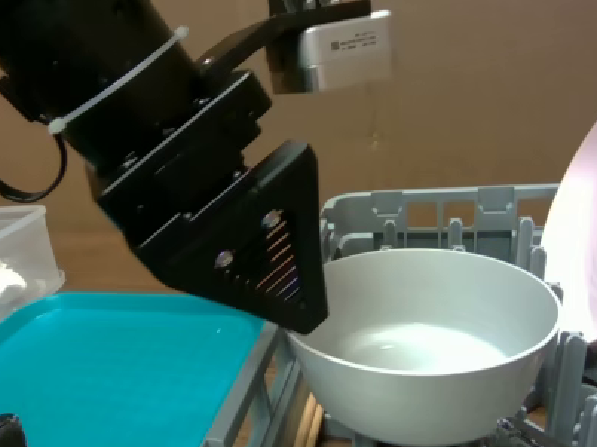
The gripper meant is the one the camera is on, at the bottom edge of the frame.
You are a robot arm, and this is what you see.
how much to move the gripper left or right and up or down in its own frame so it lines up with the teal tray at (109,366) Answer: Left: 5.4 inches, then down: 7.8 inches
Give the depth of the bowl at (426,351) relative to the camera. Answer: 10.3 inches
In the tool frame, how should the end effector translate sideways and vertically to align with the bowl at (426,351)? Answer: Right: 3.6 inches, then down: 3.1 inches
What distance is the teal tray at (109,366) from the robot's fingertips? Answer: 15.0 inches
